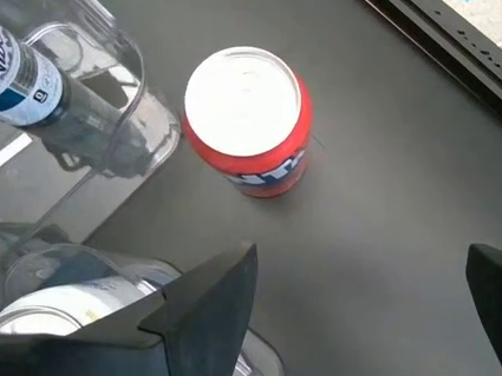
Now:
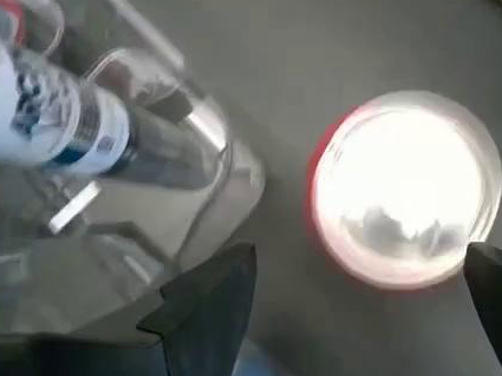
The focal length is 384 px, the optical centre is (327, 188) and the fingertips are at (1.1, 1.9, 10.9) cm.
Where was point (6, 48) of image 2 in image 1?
out of view
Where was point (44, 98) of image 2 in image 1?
out of view
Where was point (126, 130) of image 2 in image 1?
[60, 89]
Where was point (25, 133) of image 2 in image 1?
out of view
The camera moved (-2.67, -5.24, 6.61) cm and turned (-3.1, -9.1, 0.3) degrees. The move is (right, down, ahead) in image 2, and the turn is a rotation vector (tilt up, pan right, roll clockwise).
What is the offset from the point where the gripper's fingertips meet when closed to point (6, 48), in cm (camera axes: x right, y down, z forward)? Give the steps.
Same point in image 1: out of view, so can't triangulate
Estimated depth ~ 15.8 cm
Right of the camera ~ -13.4 cm
Down from the camera ~ -5.8 cm
Offset = (right, down, depth) - fingertips = (-13.4, -5.8, 15.8) - (1.1, 1.9, 10.9) = (-14.5, -7.7, 4.9) cm
If I closed now, would that point be between the fingertips? no
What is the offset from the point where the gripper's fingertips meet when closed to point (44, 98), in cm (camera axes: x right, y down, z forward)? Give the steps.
Same point in image 1: out of view, so can't triangulate
Estimated depth ~ 17.1 cm
Right of the camera ~ -12.8 cm
Down from the camera ~ -4.1 cm
Offset = (right, down, depth) - fingertips = (-12.8, -4.1, 17.1) - (1.1, 1.9, 10.9) = (-13.9, -6.0, 6.2) cm
If I closed now, would that point be between the fingertips? no
